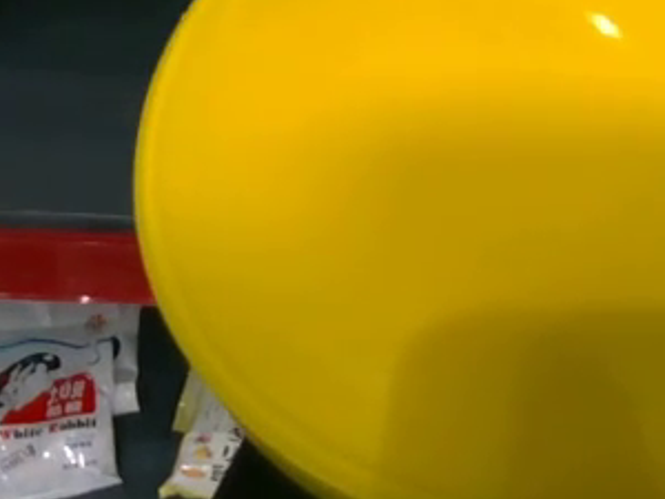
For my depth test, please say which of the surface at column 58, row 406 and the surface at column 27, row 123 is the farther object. the surface at column 58, row 406
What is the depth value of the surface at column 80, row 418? 736 millimetres
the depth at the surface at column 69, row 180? 413 millimetres
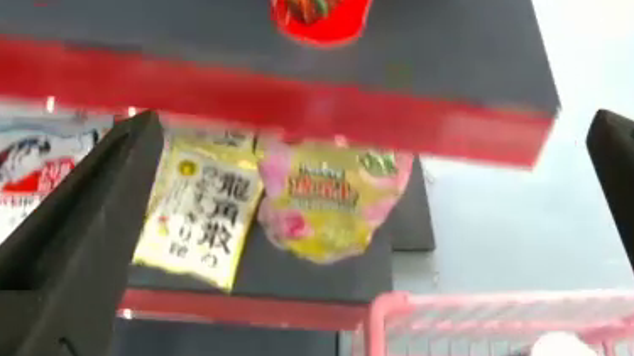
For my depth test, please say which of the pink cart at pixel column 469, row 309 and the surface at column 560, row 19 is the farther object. the surface at column 560, row 19
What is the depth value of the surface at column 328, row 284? 689 millimetres
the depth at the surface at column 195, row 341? 992 millimetres
